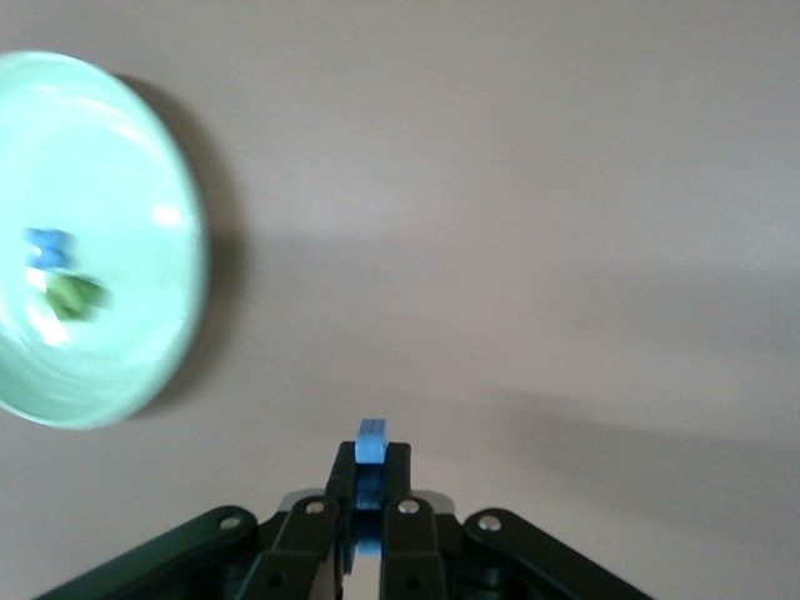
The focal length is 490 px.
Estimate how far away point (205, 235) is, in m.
0.257
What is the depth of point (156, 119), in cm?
23.2
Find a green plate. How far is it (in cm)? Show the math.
Position in the image: (93, 169)
Edges: (103, 71), (103, 424)
Apparent size = 424 - 71 = 353 px
Actual size ≈ 18.2 cm
Distance = focal length · actual size / apparent size = 490 · 18.2 / 353 = 25.3 cm
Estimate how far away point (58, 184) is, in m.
0.274
